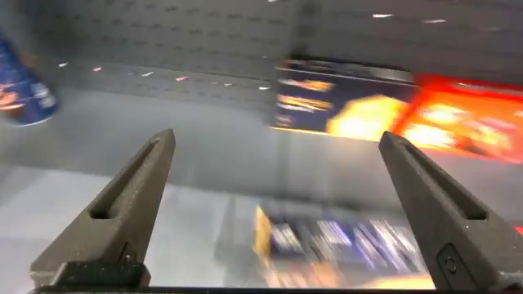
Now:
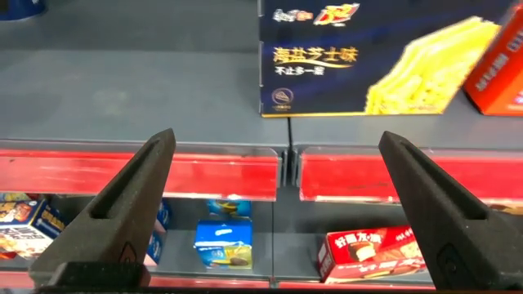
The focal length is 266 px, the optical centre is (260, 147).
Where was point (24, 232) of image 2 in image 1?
out of view
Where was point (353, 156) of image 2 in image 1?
out of view
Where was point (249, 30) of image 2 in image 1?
[248, 168]
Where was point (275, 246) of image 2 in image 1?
out of view
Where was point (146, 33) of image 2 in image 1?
hidden
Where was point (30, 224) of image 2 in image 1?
out of view
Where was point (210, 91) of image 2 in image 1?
[207, 255]
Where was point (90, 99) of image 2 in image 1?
hidden
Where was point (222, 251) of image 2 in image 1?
out of view
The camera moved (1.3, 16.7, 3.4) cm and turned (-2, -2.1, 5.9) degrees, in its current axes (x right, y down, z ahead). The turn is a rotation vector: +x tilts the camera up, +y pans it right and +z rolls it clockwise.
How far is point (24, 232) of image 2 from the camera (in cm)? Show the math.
Match in image 1: out of view, so can't triangulate
Depth by eye: about 45.2 cm
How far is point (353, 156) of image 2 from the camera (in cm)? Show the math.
Match in image 1: out of view, so can't triangulate
Depth by eye: about 20.3 cm
